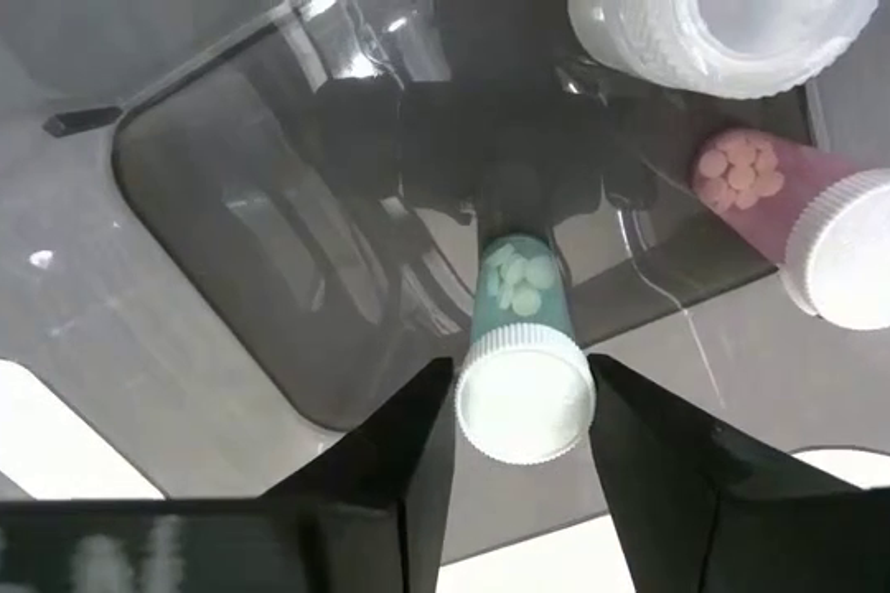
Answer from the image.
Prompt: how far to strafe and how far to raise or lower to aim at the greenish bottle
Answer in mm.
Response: 4 mm left, then 14 mm up.

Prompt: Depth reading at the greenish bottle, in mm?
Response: 92 mm.

